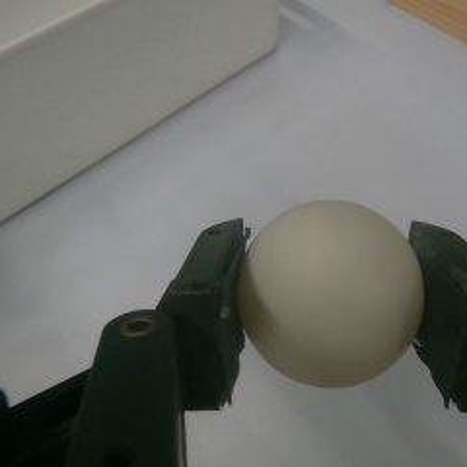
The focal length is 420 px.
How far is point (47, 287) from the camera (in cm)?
22.8
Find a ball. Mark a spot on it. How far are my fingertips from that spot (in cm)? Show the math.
Where the fingertips would meet: pixel (316, 257), depth ~ 11.2 cm
Ball: pixel (331, 287), depth ~ 8.0 cm
Forward = object depth - fingertip depth = 8.0 - 11.2 = -3.2 cm
Right of the fingertips ~ 0.0 cm
Down from the fingertips ~ 0.4 cm
Total distance = sqrt(forward**2 + right**2 + down**2) = sqrt((-3.2)**2 + 0.0**2 + 0.4**2) = 3.2 cm
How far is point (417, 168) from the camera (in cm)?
26.2
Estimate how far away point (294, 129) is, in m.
0.281
